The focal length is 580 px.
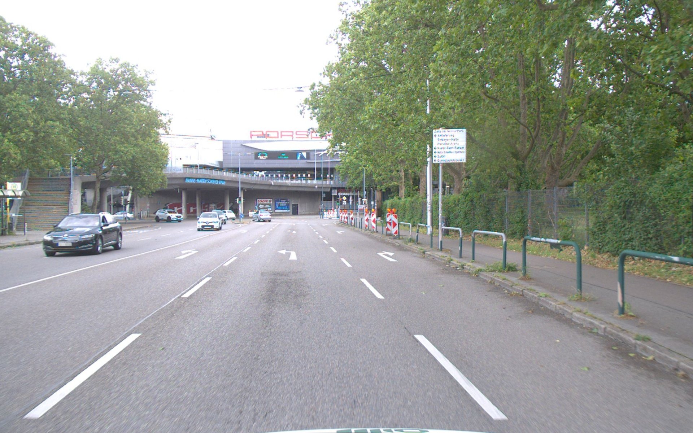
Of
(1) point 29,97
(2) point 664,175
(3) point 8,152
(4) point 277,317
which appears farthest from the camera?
(1) point 29,97

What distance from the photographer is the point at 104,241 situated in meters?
21.5

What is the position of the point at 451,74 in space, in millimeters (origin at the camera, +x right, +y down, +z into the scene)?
(2463, -3271, 14410)

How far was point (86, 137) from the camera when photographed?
186 ft

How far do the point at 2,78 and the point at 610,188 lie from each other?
54206 mm

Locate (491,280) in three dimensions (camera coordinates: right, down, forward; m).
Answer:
(3.20, 1.47, 13.37)

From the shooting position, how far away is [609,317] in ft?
25.9

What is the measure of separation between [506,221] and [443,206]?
32.5 ft

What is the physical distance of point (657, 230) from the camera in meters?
14.5

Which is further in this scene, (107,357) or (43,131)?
(43,131)

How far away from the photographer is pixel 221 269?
14.8 meters

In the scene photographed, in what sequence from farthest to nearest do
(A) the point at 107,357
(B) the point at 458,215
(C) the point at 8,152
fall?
(C) the point at 8,152, (B) the point at 458,215, (A) the point at 107,357

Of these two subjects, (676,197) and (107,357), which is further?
(676,197)

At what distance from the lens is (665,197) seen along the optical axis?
44.4 feet

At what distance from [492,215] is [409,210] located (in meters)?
20.9

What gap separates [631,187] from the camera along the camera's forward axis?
1564 centimetres

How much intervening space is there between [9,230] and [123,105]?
2739 centimetres

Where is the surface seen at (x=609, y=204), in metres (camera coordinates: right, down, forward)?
(7.39, -0.25, 16.73)

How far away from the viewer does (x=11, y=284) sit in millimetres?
11917

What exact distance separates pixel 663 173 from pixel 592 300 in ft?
21.0

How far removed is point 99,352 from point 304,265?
1025 centimetres

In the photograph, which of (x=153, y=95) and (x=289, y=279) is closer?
(x=289, y=279)

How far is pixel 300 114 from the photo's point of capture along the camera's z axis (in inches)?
1800
